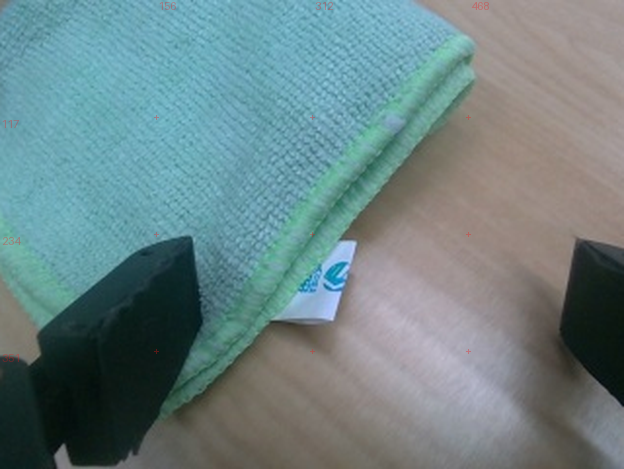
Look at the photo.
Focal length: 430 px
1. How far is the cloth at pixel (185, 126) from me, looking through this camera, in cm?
10.4 cm.
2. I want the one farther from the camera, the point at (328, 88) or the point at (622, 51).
The point at (622, 51).
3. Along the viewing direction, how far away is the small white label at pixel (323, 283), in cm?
9.2 cm.
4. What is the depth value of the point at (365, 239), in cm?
11.2 cm.
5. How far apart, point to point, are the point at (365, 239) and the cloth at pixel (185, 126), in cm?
5.3 cm.
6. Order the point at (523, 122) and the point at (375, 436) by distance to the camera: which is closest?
The point at (375, 436).
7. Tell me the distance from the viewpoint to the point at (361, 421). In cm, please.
9.3 cm.
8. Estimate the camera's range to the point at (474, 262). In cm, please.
10.6 cm.
